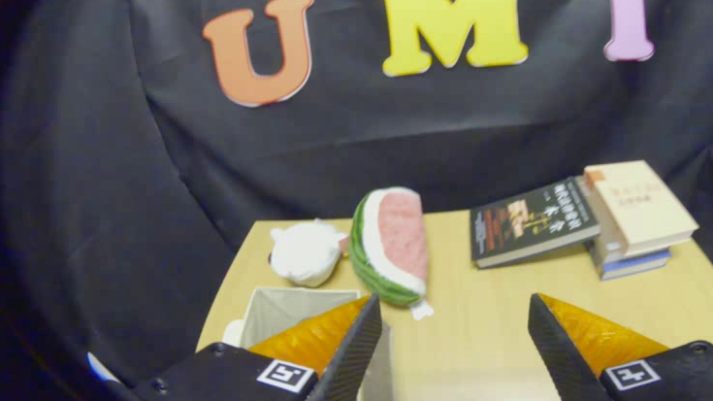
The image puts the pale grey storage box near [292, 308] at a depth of 20in.
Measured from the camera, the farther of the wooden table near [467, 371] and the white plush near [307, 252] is the white plush.
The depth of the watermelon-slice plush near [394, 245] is 22in.
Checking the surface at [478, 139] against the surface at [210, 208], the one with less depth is the surface at [478, 139].
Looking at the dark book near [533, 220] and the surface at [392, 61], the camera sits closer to the dark book near [533, 220].
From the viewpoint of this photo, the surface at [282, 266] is 24in away.
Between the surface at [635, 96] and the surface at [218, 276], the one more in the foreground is the surface at [635, 96].
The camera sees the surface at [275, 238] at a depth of 27in.
